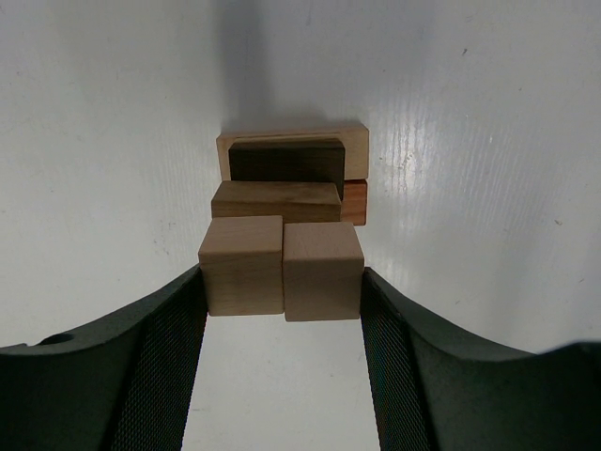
In this photo, of the point at (578, 178) and the point at (255, 256), the more distant one is the point at (578, 178).
The point at (559, 34) lies at a distance from the point at (340, 213) of about 16.4cm.
Behind the point at (159, 359), at a greater camera distance, sits the point at (538, 239), by 16.2cm.
Depth comparison of the point at (340, 213) and the point at (559, 34): the farther is the point at (559, 34).
The depth of the point at (16, 23) is 19.7cm.
